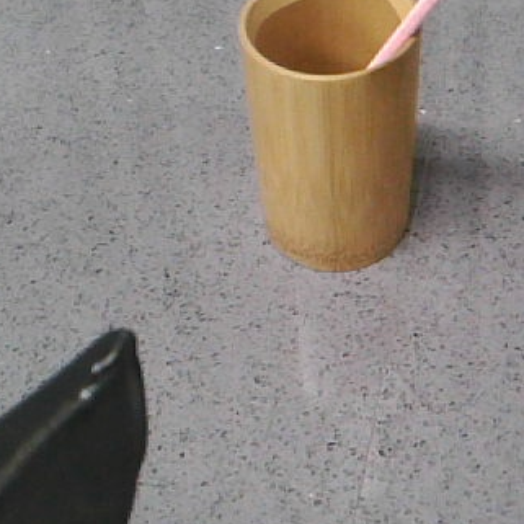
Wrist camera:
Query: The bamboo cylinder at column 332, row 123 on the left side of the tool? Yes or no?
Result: yes
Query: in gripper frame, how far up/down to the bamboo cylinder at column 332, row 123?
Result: 3.1 cm down
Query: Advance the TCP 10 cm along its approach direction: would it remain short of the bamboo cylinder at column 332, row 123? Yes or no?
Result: yes
